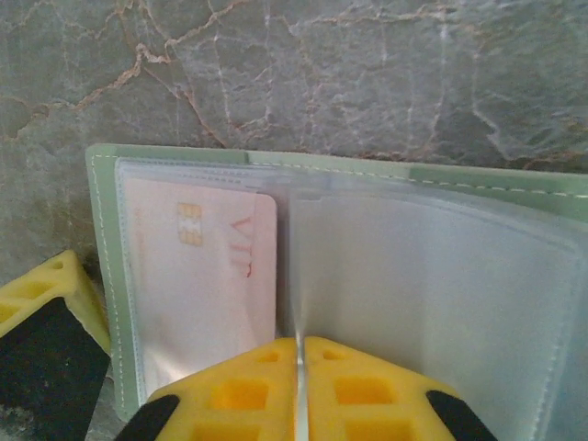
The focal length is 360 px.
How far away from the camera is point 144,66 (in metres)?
0.110

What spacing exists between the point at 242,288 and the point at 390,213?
1.93 inches

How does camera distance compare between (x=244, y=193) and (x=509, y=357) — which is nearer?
(x=509, y=357)

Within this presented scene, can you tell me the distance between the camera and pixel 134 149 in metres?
0.118

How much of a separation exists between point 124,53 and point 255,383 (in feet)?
0.346

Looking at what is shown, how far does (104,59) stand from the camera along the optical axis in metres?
0.118

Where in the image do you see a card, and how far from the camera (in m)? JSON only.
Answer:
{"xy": [197, 277], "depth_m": 0.114}

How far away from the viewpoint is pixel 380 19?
7.7 cm

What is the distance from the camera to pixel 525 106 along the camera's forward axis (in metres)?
0.068

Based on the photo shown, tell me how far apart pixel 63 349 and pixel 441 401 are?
10.6cm

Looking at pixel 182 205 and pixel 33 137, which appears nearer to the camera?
pixel 182 205

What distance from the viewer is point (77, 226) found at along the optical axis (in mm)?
141

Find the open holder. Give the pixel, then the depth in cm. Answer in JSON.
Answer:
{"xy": [104, 239], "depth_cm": 13.3}

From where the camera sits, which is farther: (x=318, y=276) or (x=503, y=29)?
(x=318, y=276)

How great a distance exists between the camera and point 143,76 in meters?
0.111

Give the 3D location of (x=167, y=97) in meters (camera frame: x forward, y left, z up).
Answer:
(0.108, 0.039, 0.036)

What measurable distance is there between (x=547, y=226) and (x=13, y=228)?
203mm

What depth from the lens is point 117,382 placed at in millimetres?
144

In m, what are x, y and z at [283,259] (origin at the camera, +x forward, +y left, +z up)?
(0.099, 0.004, -0.012)
